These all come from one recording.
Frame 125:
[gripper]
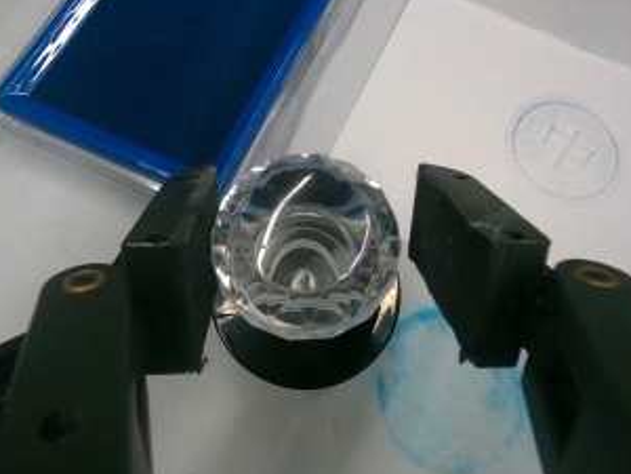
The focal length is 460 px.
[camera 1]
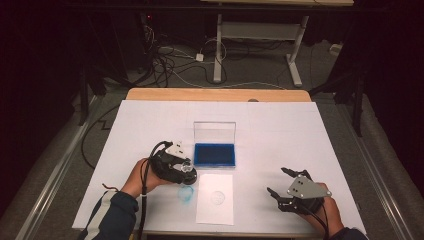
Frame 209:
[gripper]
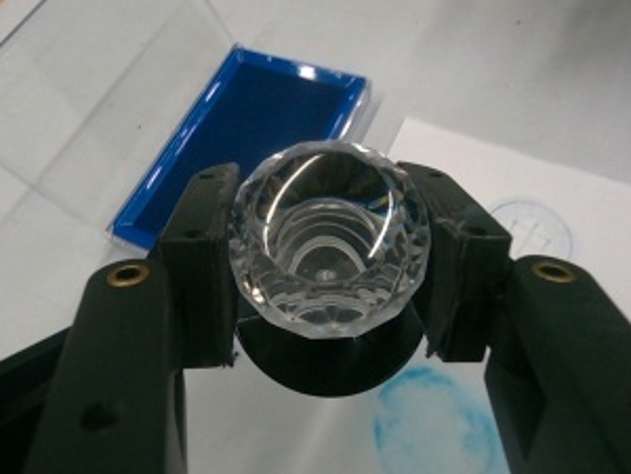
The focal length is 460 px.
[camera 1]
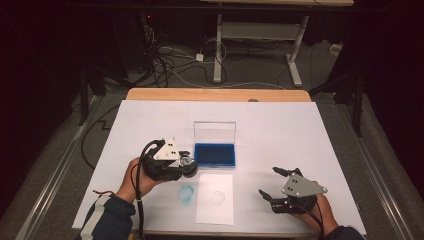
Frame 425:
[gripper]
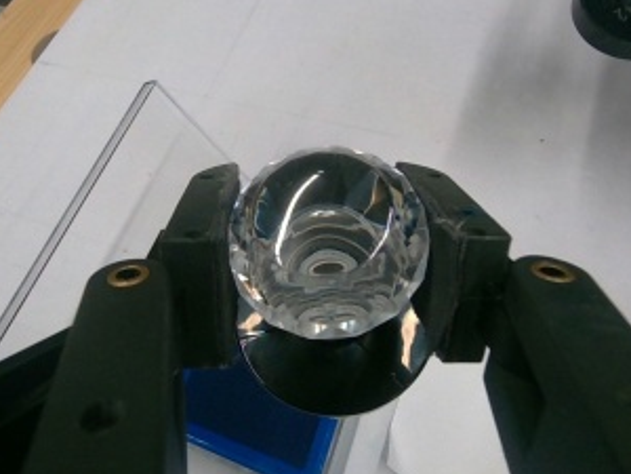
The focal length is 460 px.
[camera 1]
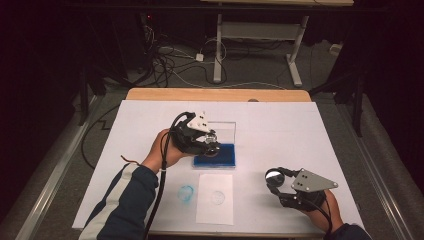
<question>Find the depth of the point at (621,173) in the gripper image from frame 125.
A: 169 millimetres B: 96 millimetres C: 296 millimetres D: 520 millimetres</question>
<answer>A</answer>
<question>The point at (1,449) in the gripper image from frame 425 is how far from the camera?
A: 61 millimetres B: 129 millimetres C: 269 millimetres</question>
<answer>A</answer>
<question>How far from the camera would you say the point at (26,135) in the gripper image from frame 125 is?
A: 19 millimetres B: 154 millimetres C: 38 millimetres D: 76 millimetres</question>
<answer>B</answer>
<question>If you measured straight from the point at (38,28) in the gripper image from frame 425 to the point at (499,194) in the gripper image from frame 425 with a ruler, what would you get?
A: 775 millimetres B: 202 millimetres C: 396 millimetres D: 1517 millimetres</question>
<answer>C</answer>
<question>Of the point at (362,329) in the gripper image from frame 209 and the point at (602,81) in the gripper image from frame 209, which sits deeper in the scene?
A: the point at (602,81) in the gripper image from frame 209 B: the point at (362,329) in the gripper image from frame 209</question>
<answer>A</answer>
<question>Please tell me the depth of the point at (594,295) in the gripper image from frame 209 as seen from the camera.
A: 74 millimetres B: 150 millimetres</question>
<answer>A</answer>
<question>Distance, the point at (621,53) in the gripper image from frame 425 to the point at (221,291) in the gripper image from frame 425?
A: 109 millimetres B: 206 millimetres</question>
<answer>B</answer>
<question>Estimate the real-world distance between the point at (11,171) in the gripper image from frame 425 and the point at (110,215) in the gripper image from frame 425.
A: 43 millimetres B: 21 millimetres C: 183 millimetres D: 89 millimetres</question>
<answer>D</answer>
